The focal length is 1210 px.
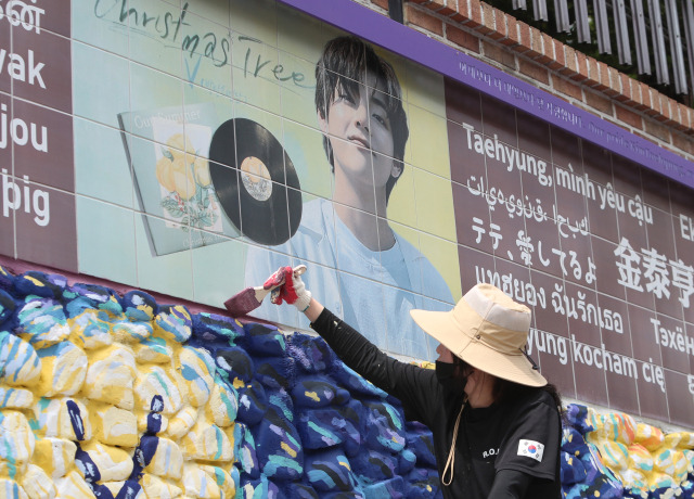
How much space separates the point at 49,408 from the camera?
3.70m

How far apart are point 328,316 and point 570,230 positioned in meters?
2.50

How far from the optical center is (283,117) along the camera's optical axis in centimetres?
496

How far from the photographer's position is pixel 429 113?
5.70 meters

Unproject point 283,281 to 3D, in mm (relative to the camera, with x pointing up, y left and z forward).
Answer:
(-110, 219, 4172)

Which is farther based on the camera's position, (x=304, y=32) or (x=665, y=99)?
(x=665, y=99)

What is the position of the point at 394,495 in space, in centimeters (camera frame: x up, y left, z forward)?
(-97, -19, 477)

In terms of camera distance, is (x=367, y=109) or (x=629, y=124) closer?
(x=367, y=109)

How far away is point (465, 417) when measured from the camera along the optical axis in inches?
151

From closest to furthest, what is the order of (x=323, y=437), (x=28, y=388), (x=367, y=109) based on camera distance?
1. (x=28, y=388)
2. (x=323, y=437)
3. (x=367, y=109)

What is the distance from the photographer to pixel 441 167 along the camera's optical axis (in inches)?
223

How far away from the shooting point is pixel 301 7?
4957 millimetres

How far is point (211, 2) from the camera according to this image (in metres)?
4.79

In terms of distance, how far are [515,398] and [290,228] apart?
1390mm

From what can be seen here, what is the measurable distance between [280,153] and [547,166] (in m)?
1.92

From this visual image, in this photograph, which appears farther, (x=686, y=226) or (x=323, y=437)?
(x=686, y=226)

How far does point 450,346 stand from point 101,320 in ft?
3.75

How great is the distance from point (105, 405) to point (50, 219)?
0.63 metres

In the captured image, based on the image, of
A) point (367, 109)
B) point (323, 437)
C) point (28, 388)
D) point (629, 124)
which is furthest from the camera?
point (629, 124)

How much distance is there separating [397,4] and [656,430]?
254 centimetres

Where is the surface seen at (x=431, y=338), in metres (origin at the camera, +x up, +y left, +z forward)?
(-0.39, -0.37, 5.30)

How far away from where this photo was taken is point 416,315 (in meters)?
4.05

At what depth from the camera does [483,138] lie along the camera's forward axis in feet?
19.6
